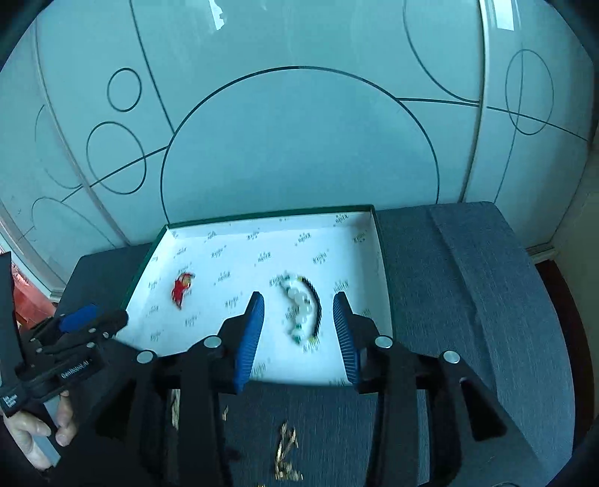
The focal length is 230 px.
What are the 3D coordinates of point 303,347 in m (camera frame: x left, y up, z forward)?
(-0.003, -0.102, 0.210)

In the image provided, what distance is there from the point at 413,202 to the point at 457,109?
178 mm

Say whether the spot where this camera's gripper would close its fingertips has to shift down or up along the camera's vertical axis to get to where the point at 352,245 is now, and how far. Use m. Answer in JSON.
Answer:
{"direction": "up", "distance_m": 0.032}

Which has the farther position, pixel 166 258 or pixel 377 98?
pixel 166 258

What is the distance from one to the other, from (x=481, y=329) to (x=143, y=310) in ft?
1.414

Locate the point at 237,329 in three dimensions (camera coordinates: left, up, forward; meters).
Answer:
(0.025, -0.035, 0.085)

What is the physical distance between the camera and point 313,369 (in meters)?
0.194

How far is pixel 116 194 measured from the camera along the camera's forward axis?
0.332 m

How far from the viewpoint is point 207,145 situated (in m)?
0.285

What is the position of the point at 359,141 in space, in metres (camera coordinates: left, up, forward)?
(-0.081, 0.137, 0.287)

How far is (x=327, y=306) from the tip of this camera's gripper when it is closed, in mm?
115

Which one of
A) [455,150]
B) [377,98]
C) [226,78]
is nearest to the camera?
[226,78]

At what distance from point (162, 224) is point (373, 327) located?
43.3 centimetres

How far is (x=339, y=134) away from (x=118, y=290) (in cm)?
43.3

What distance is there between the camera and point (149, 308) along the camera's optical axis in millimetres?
269

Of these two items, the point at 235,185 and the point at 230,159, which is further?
the point at 235,185

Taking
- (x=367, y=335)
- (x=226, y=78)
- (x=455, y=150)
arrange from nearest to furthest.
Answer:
(x=367, y=335)
(x=226, y=78)
(x=455, y=150)

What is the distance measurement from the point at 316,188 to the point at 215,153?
0.520 ft

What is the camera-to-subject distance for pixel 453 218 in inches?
11.28

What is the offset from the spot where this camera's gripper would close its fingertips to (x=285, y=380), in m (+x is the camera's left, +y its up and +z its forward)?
(0.015, -0.094, 0.061)

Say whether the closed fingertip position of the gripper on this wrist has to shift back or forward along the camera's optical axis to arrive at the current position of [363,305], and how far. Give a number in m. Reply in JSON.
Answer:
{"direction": "forward", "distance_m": 0.099}

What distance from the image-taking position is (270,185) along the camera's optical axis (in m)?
0.338

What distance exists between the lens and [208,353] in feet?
0.224

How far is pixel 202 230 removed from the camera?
33.8 centimetres

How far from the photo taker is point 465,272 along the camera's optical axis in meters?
0.227

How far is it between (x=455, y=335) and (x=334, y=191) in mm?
262

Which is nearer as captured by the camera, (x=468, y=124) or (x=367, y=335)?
(x=367, y=335)
